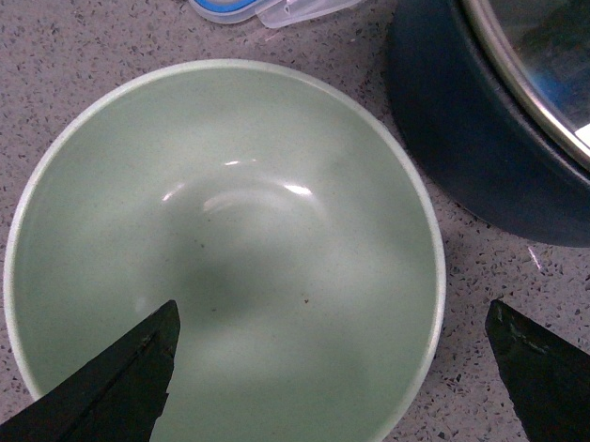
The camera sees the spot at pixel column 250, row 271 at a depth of 6.6 inches.
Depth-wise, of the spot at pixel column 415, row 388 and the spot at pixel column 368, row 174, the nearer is the spot at pixel column 415, row 388.
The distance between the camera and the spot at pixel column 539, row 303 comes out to 6.5 inches.
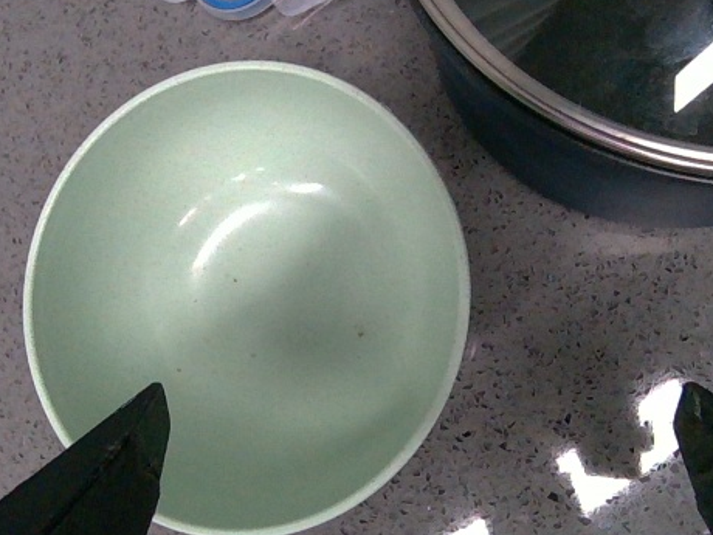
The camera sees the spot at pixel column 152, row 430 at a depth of 3.7 inches.
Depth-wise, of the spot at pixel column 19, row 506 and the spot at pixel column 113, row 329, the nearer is the spot at pixel column 19, row 506.
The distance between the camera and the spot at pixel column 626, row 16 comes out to 8.1 inches.
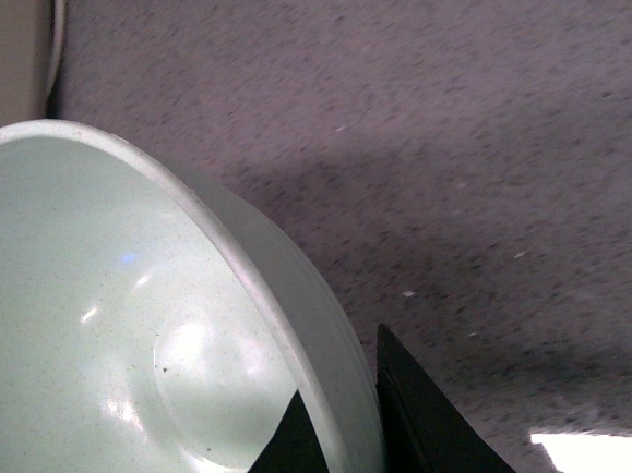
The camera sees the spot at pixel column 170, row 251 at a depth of 5.2 inches.
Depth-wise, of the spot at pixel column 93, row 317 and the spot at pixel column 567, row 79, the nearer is the spot at pixel column 93, row 317.
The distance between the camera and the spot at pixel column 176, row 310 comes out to 5.5 inches.
